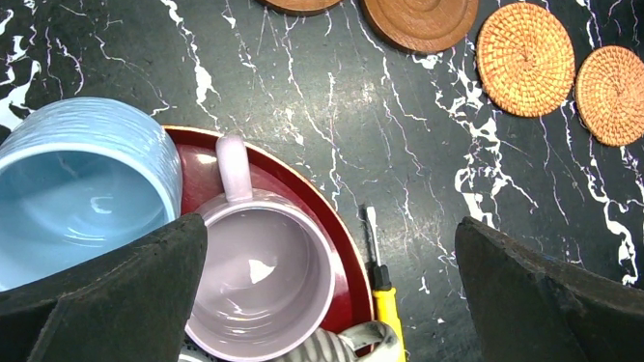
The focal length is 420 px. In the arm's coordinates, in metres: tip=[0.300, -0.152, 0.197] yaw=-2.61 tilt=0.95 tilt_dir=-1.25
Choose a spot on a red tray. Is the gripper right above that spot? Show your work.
Red tray: at (276, 179)
Going straight down, the gripper lands at: (286, 209)
Offset right in the picture ≈ 0.005 m, ignoring height (the point only appears left of the landing spot because of the viewpoint)
Offset up in the picture ≈ 0.019 m
Picture right, in the arm's axes = (cos(yaw), sin(yaw)) = (cos(-2.61), sin(-2.61)) = (-0.862, -0.507)
Picture up, in the arm's axes = (-sin(yaw), cos(yaw)) = (0.507, -0.862)
Move = offset right × picture right + offset up × picture up = 0.005 × (-0.862, -0.507) + 0.019 × (0.507, -0.862) = (0.005, -0.019) m
Target = tip + move = (0.300, -0.152) + (0.005, -0.019) = (0.305, -0.171) m
Distance to move = √(0.005² + (-0.019)²) = 0.01965 m
Lined up (within 0.02 m)? 0.01965 < 0.02, so yes
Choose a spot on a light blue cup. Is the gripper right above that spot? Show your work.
Light blue cup: at (74, 190)
Going straight down, the gripper lands at: (286, 209)
Offset right in the picture ≈ -0.128 m
Offset up in the picture ≈ 0.010 m
Picture right, in the arm's axes = (cos(yaw), sin(yaw)) = (cos(-2.61), sin(-2.61)) = (-0.862, -0.507)
Picture up, in the arm's axes = (-sin(yaw), cos(yaw)) = (0.507, -0.862)
Move = offset right × picture right + offset up × picture up = -0.128 × (-0.862, -0.507) + 0.010 × (0.507, -0.862) = (0.115, 0.056) m
Target = tip + move = (0.300, -0.152) + (0.115, 0.056) = (0.415, -0.096) m
Distance to move = √(0.115² + 0.056²) = 0.128 m
Lined up (within 0.02 m)? 0.128 ≥ 0.02, so no
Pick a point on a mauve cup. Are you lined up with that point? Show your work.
Mauve cup: at (267, 280)
Going straight down, the gripper lands at: (286, 209)
Offset right in the picture ≈ -0.004 m
Offset up in the picture ≈ -0.050 m
Picture right, in the arm's axes = (cos(yaw), sin(yaw)) = (cos(-2.61), sin(-2.61)) = (-0.862, -0.507)
Picture up, in the arm's axes = (-sin(yaw), cos(yaw)) = (0.507, -0.862)
Move = offset right × picture right + offset up × picture up = -0.004 × (-0.862, -0.507) + (-0.050) × (0.507, -0.862) = (-0.022, 0.045) m
Target = tip + move = (0.300, -0.152) + (-0.022, 0.045) = (0.278, -0.107) m
Distance to move = √((-0.022)² + 0.045²) = 0.050 m
Lined up (within 0.02 m)? 0.050 ≥ 0.02, so no
